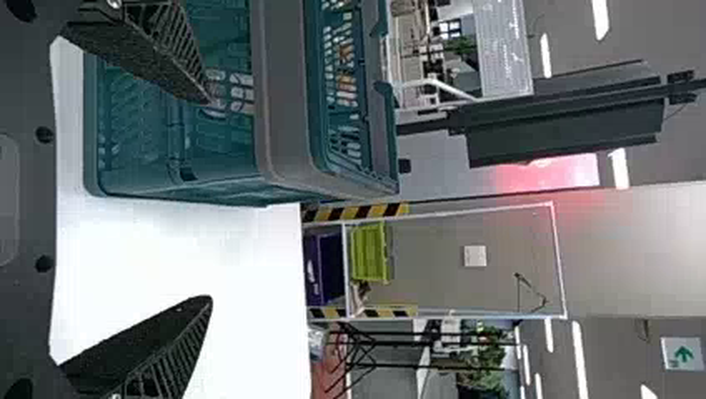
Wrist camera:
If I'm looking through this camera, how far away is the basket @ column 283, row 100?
28 cm
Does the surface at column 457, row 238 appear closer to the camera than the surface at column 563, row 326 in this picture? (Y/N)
Y
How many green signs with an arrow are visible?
There is one green sign with an arrow.
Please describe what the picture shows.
The picture, turned on its side, shows a teal and grey plastic basket on a white surface between two black gripper fingers, with an indoor room containing plants, ceiling lights and a green exit sign in the background.
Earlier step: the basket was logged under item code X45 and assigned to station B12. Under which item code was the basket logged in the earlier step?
Item code X45.
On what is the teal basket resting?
On a white table surface.
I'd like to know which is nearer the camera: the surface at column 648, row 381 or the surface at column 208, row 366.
the surface at column 208, row 366
